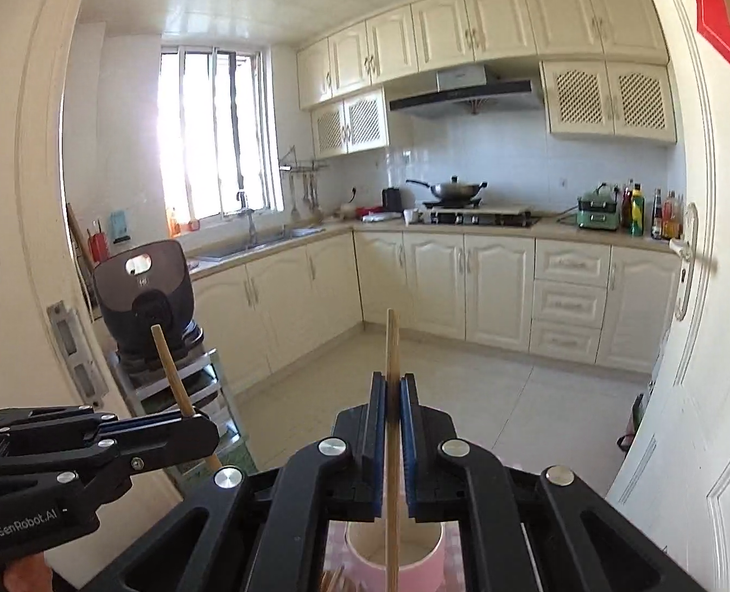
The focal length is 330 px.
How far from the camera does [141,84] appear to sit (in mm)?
1385

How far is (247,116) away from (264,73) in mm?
402

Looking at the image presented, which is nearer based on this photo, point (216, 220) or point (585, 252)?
point (585, 252)

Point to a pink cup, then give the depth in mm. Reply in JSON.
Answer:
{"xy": [419, 570], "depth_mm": 185}

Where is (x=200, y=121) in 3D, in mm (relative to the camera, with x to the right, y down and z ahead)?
(-1150, -1185, 1873)

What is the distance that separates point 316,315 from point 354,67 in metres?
1.739

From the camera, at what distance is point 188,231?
1936mm

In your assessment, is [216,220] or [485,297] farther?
[216,220]

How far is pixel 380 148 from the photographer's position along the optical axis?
2.334 metres

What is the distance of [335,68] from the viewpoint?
206.0 cm

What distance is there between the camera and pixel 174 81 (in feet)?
5.367

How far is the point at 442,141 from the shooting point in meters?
2.167

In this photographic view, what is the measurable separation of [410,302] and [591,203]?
4.117 feet

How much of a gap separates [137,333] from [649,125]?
7.522 feet

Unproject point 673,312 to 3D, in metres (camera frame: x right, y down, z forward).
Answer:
(1.480, 0.076, 1.106)

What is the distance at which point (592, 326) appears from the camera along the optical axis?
1.429 meters

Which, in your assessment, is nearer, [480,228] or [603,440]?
[603,440]

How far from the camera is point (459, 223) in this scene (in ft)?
6.166
